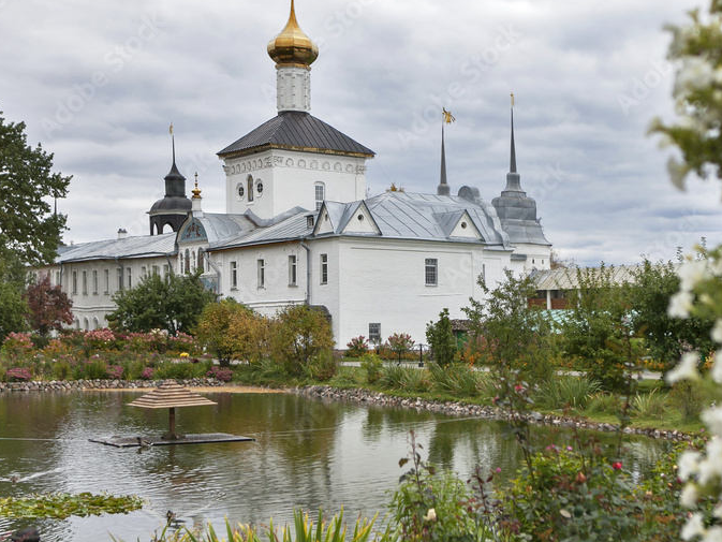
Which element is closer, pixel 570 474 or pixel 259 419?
pixel 570 474

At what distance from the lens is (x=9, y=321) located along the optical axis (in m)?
36.0

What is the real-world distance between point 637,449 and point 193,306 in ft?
91.4

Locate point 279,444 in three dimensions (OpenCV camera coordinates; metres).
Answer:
(-1.50, 3.20, 16.06)

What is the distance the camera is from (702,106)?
78.7 inches

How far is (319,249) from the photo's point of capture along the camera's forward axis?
40779mm

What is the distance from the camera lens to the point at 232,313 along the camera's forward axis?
113 ft

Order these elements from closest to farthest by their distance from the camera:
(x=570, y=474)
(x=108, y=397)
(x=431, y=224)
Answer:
(x=570, y=474) → (x=108, y=397) → (x=431, y=224)

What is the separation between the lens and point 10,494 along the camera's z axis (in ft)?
36.7

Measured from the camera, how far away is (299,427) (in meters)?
18.9

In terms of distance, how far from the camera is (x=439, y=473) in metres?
12.0

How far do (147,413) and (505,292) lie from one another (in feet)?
31.2

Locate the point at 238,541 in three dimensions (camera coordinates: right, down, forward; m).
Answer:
(-0.85, 1.89, 6.11)

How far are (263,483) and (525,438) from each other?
7.09m

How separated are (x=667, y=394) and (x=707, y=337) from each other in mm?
1493

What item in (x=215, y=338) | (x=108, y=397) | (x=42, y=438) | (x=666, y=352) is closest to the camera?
(x=42, y=438)

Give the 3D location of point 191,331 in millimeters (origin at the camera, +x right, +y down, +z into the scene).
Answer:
(-7209, 2554, 37107)

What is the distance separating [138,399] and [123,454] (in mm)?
1035

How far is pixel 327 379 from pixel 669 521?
24174 mm

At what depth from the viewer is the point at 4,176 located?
4445cm

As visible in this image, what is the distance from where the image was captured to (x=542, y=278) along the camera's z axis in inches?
2366
